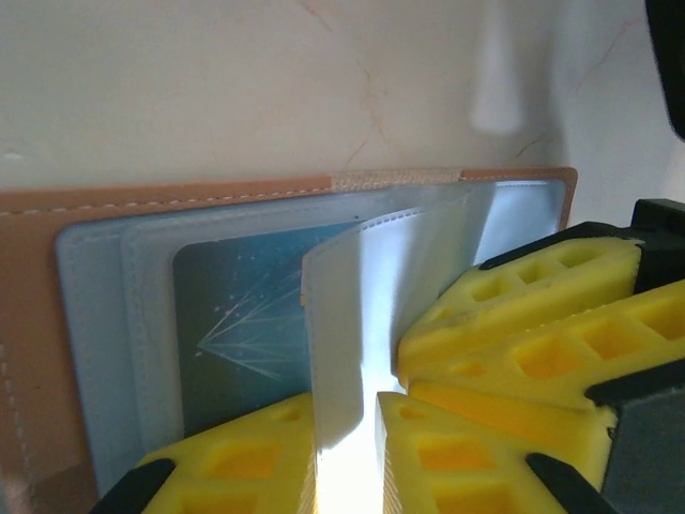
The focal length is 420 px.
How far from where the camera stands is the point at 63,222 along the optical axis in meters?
0.062

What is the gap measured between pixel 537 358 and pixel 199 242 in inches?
2.72

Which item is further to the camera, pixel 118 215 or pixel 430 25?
pixel 430 25

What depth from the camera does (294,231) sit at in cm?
8.3

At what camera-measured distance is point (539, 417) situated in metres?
0.072

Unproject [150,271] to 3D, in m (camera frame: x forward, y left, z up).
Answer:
(0.070, 0.032, -0.003)

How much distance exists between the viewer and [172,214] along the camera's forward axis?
7.0cm

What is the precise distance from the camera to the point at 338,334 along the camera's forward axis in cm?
9.2

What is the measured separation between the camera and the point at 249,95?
7.3cm

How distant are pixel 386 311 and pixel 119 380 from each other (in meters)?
0.058

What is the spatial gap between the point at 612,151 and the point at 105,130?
0.171m

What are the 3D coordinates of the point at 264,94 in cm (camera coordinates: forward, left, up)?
(7.4, 1.4, 2.9)

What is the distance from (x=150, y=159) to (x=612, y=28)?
0.477 ft

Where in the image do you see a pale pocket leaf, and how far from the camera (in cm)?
[343,321], 9.2 cm

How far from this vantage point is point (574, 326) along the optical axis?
83mm

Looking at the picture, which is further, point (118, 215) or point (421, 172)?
point (421, 172)

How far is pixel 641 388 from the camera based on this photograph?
6.6 cm
